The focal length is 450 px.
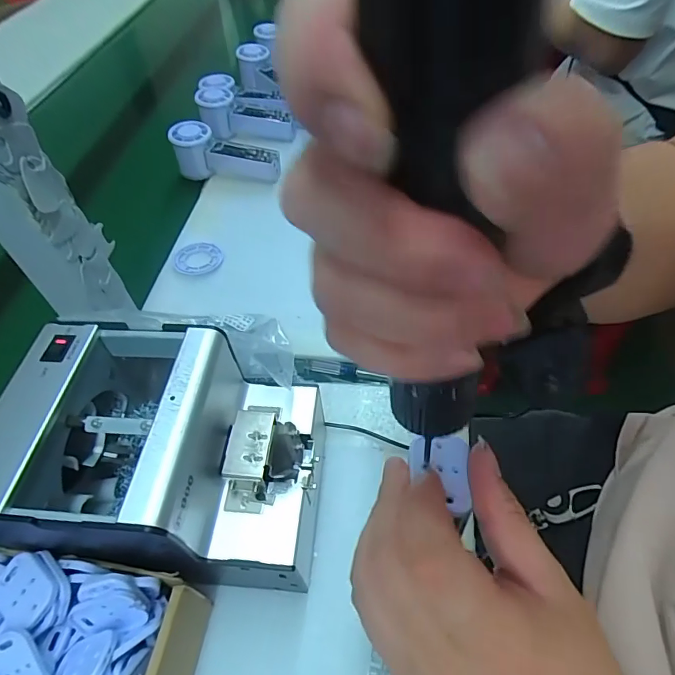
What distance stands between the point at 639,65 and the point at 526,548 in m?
0.744

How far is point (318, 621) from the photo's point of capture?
307 mm

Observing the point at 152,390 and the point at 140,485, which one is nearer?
the point at 140,485

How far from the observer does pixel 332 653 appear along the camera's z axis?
29.7cm

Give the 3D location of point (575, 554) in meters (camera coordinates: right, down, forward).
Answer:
(0.206, 0.188, 0.392)

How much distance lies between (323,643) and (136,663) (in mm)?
116

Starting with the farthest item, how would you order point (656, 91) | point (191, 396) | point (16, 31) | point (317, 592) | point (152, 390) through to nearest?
point (16, 31) > point (656, 91) > point (152, 390) > point (317, 592) > point (191, 396)

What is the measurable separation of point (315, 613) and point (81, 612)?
0.144m

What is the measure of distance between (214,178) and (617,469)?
1.948ft

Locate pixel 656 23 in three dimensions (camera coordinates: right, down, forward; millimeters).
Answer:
(405, -398, 575)

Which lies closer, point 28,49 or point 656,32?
point 656,32

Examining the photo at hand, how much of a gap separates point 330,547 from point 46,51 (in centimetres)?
177.2

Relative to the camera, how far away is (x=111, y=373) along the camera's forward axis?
0.317 metres

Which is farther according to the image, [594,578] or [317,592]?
[594,578]

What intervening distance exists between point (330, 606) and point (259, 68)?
2.710 feet

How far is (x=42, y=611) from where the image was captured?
24.8cm

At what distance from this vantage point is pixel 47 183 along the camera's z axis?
1.007 feet

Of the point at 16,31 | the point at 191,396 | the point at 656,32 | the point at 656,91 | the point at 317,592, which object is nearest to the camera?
the point at 191,396

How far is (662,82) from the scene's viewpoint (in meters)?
0.674

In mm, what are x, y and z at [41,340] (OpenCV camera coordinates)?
(-191, 2, 292)

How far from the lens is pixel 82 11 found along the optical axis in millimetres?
1377

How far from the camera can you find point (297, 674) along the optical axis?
29.0 cm

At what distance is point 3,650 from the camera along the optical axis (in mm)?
240
